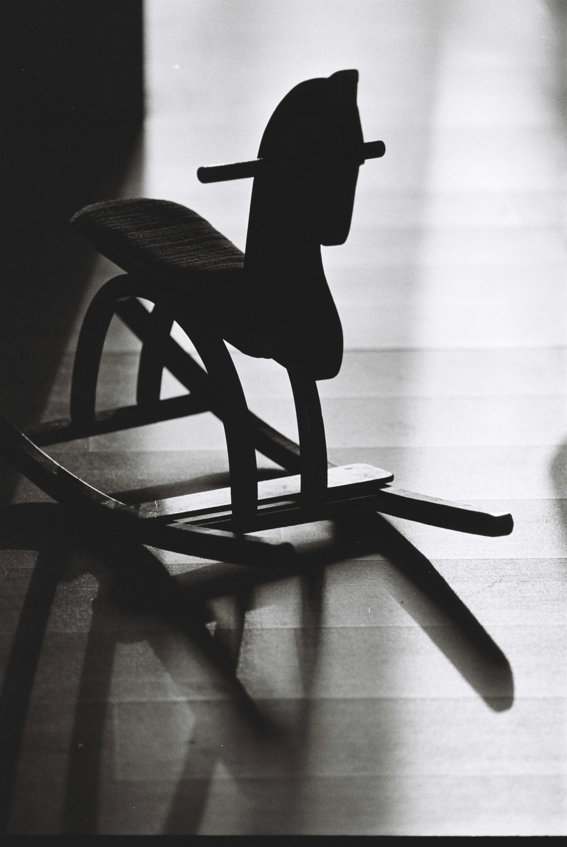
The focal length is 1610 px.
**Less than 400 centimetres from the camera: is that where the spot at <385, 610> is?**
Yes

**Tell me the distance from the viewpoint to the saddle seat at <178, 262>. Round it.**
The saddle seat at <178, 262> sits about 186 centimetres away.

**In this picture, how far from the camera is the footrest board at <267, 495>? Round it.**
About 192 centimetres.

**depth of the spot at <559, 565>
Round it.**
Maybe 188 centimetres.

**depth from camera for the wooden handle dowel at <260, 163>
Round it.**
Roughly 176 centimetres.

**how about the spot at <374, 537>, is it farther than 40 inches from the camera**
Yes

